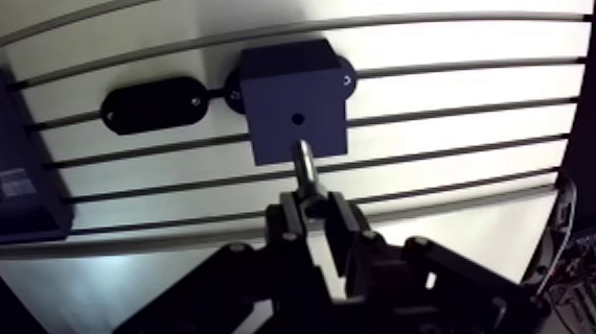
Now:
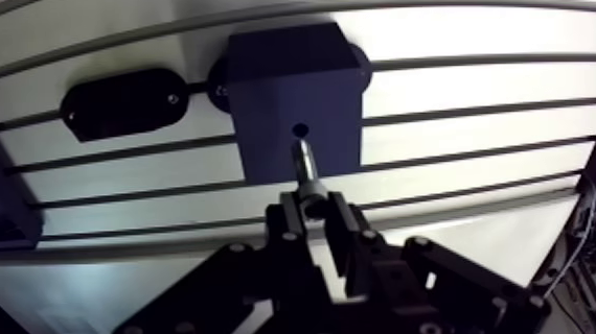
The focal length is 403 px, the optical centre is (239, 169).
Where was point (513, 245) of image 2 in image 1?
[500, 241]
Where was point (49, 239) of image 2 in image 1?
[78, 233]
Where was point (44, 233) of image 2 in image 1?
[74, 227]
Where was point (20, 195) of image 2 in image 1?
[56, 190]
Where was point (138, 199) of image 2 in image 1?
[162, 193]
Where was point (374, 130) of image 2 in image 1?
[362, 130]
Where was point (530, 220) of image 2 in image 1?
[513, 215]
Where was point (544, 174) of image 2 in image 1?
[522, 171]
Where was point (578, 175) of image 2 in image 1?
[556, 172]
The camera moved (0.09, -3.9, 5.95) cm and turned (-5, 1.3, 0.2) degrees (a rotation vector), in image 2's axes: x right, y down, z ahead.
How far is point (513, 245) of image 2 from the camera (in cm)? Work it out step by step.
In image 1: (500, 241)
Lens distortion: too large to triangulate
Depth ≈ 40.7 cm
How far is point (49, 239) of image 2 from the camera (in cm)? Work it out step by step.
In image 1: (78, 233)
Lens distortion: too large to triangulate
Depth ≈ 41.2 cm
